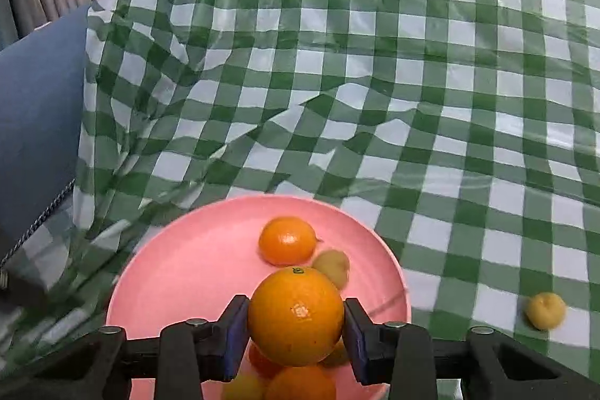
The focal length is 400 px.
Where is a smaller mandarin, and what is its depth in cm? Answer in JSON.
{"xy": [286, 241], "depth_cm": 27.8}
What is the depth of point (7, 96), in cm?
27.6
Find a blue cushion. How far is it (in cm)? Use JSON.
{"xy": [10, 123], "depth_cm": 27.2}
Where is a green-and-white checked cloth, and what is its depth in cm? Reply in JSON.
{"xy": [407, 44], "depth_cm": 43.7}
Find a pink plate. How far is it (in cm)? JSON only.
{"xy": [174, 271], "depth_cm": 28.5}
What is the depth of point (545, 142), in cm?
35.7
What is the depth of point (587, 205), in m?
0.295
